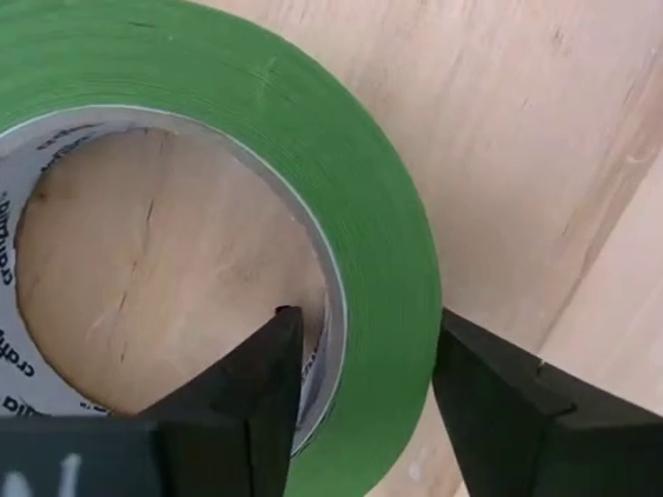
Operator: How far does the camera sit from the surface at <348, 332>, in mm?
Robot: 86 mm.
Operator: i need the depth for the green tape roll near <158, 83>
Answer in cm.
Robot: Close to 7.2 cm.
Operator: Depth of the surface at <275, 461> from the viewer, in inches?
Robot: The depth is 3.0 in.
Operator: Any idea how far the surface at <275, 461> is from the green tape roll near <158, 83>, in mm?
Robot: They're about 66 mm apart.
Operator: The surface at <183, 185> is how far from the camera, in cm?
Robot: It's about 10.3 cm away.
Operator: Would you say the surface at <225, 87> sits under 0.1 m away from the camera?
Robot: Yes
